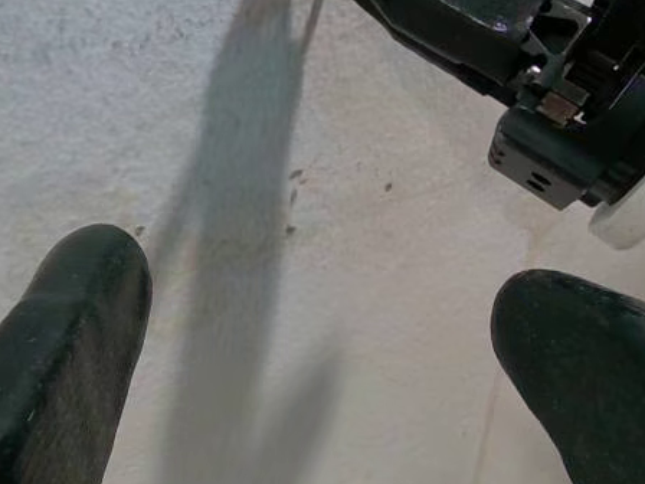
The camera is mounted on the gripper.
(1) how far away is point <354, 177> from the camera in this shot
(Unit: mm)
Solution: 266
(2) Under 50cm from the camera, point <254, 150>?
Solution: yes
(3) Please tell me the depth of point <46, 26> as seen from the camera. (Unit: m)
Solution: 0.167
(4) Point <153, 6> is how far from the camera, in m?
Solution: 0.182
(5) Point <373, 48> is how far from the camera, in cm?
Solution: 23.9
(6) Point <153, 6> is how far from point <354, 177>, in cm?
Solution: 11.7
